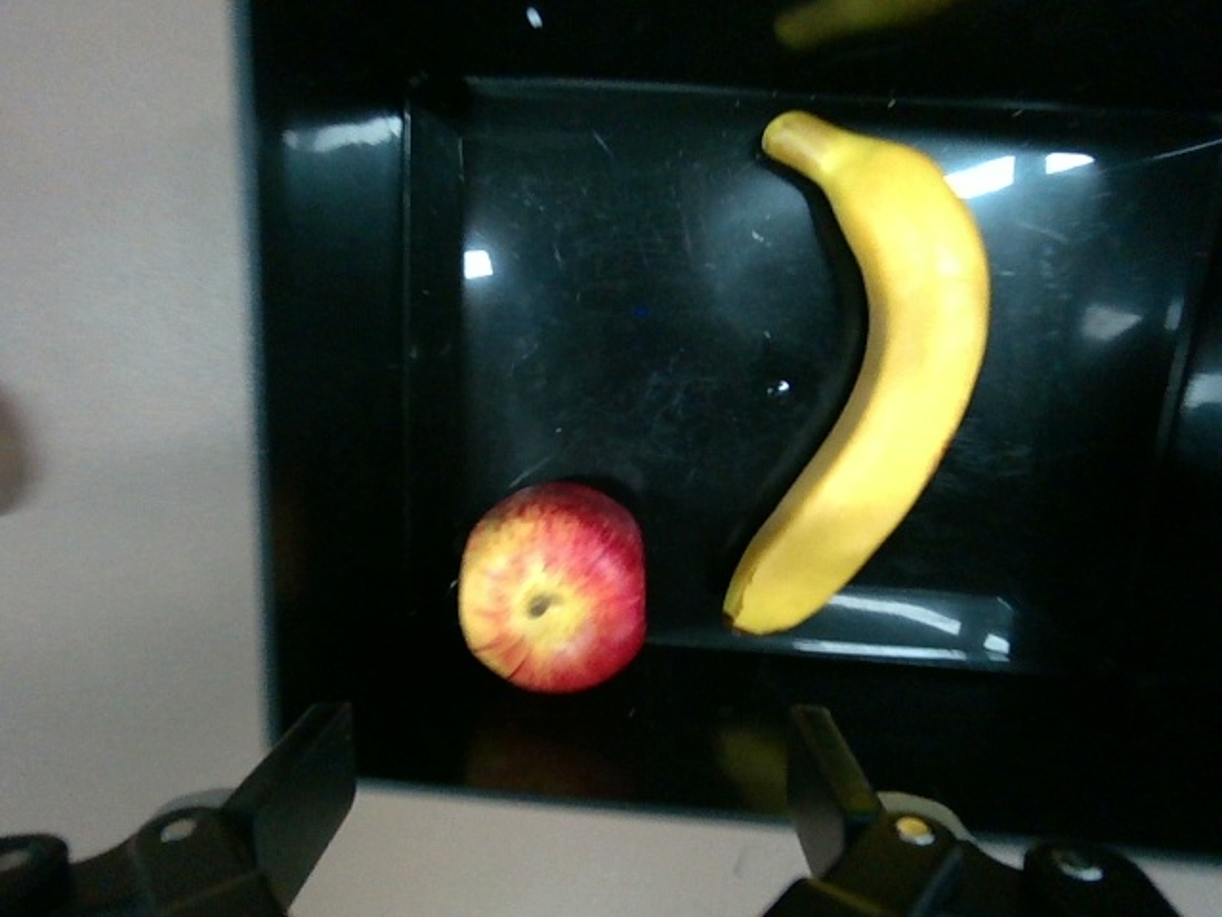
required jaw opening for the red apple at <554, 587>: 2.5 inches
depth to the plain yellow banana at <888, 362>: 9.9 inches
estimated depth of the red apple at <554, 587>: 9.6 inches
